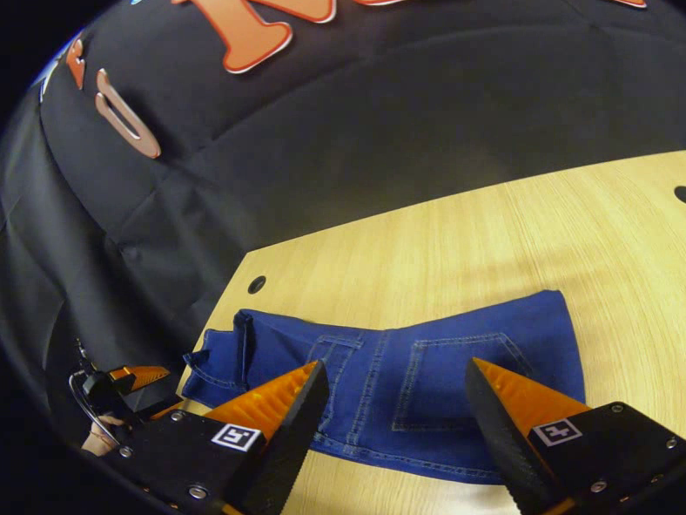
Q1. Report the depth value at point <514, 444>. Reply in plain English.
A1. It's 61 millimetres away.

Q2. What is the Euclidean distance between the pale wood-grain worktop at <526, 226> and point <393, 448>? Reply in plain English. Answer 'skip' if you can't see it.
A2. 347 millimetres

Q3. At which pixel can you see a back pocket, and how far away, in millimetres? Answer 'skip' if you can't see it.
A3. <439, 388>, 204 millimetres

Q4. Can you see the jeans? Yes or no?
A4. Yes

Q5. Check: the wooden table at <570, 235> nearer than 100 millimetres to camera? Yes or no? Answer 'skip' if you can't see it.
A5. No

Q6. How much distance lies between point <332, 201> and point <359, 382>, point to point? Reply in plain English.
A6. I'd say 360 millimetres.

